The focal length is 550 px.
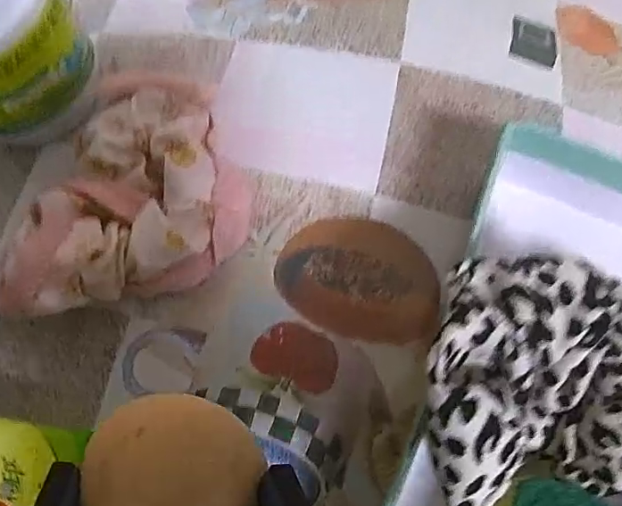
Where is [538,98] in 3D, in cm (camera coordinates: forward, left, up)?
(19.7, -9.1, 6.1)

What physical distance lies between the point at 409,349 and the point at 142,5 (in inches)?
7.44

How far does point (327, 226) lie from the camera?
0.18m

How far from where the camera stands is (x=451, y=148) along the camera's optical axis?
190 millimetres

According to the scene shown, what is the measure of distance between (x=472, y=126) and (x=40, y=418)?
0.18 m

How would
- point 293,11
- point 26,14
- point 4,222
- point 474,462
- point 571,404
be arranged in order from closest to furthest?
point 474,462, point 571,404, point 26,14, point 4,222, point 293,11

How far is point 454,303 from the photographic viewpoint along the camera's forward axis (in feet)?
0.38

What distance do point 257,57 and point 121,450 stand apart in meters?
0.16

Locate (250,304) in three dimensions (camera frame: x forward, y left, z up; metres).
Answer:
(0.171, 0.019, -0.016)

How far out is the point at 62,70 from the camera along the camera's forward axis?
178 mm

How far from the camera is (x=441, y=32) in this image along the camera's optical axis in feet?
0.69

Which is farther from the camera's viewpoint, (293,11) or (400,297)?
(293,11)

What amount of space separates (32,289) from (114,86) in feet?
0.26

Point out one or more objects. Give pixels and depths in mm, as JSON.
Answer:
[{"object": "tan sponge ball", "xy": [174, 499], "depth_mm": 102}]

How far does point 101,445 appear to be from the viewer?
0.337ft

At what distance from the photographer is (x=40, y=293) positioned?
14.1cm

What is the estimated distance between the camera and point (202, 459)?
0.11m

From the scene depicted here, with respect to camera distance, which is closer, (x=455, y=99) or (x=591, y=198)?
(x=591, y=198)
